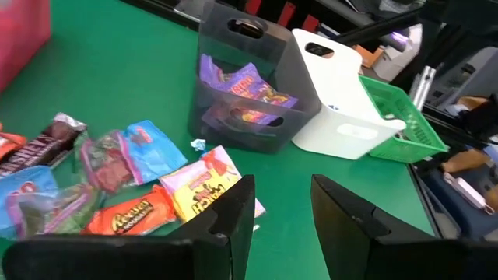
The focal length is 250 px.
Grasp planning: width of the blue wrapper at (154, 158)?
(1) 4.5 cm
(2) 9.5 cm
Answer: 1
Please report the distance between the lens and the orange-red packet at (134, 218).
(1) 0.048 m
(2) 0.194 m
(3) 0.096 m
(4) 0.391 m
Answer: 2
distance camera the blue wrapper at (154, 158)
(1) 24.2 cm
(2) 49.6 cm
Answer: 1
